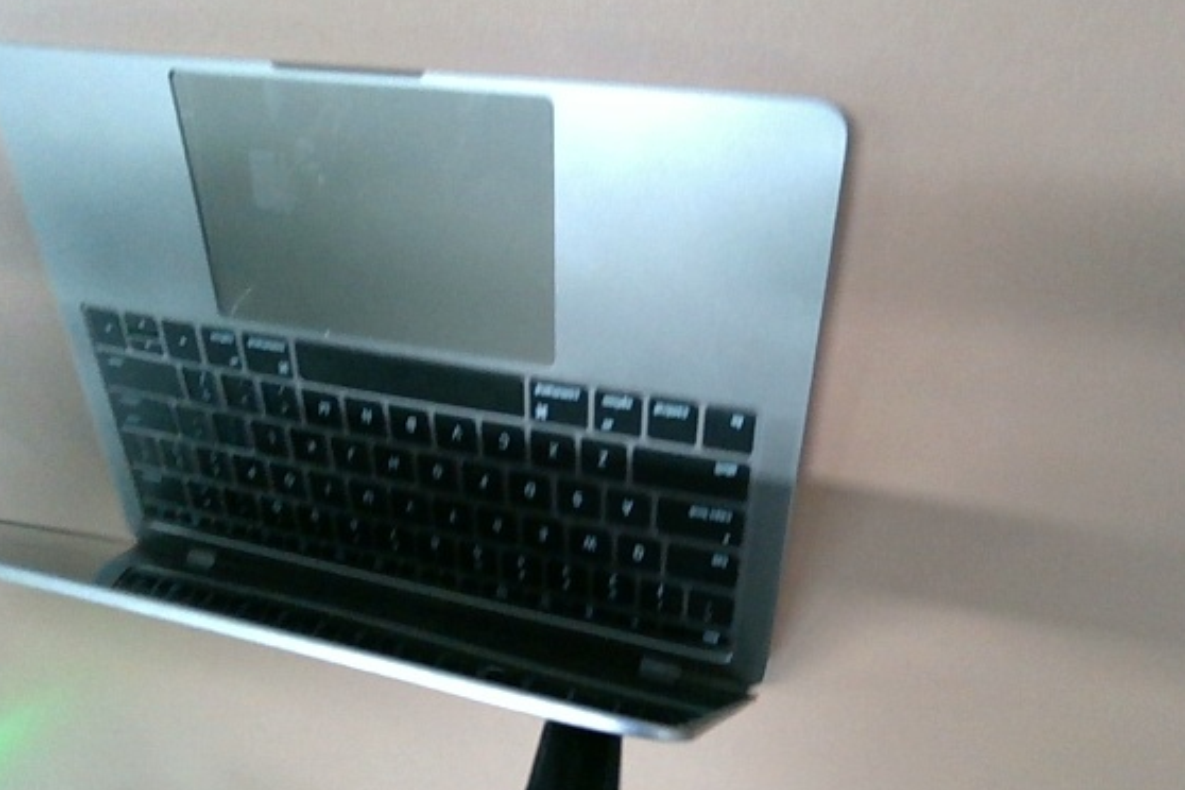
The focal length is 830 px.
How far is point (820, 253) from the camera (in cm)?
23.5
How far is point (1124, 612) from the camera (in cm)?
26.8
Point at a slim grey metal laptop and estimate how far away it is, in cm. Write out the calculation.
Pixel: (444, 351)
Opposite edges: (373, 670), (414, 72)
Size in the image = √((414 − 373)² + (670 − 72)²) = 599 px
Real size ≈ 20.6 cm
Depth = focal length × real size / size in the image = 830 × 20.6 / 599 = 28.5 cm
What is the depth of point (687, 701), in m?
0.31
